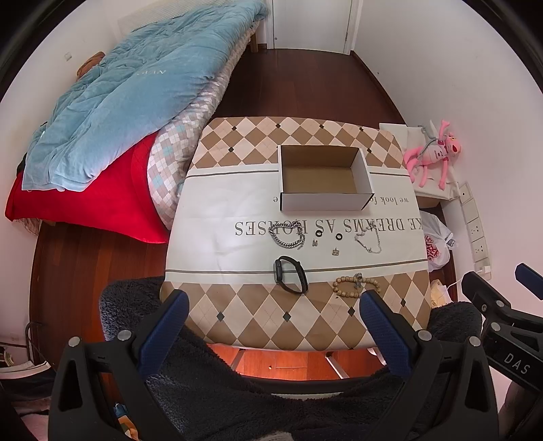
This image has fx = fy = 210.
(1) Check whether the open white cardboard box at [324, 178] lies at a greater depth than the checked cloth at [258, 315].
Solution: yes
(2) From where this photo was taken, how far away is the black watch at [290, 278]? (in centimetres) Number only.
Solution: 38.3
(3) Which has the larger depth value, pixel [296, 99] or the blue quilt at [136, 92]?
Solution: pixel [296, 99]
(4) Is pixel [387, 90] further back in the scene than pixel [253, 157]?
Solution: yes
